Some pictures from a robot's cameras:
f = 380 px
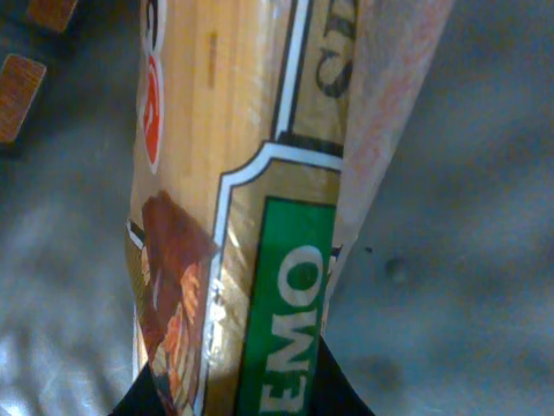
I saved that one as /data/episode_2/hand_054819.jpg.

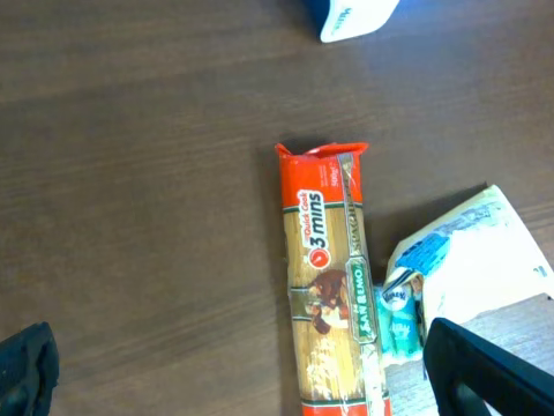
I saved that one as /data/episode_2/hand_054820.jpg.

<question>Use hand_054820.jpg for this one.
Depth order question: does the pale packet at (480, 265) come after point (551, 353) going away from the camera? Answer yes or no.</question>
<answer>No</answer>
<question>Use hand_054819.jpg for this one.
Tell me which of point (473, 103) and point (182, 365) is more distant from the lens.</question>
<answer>Point (473, 103)</answer>
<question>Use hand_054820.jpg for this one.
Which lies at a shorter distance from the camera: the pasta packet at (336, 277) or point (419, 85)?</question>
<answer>The pasta packet at (336, 277)</answer>
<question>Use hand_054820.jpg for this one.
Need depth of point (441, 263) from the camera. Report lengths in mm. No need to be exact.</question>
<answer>363 mm</answer>
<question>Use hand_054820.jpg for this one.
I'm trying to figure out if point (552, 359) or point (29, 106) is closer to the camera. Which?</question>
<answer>Point (29, 106)</answer>
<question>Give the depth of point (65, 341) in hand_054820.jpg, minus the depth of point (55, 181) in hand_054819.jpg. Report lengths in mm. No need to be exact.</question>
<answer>180 mm</answer>
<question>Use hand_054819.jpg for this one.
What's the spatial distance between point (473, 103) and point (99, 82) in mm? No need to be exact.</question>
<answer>128 mm</answer>
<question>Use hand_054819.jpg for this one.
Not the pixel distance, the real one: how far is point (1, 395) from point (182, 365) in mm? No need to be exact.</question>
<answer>146 mm</answer>
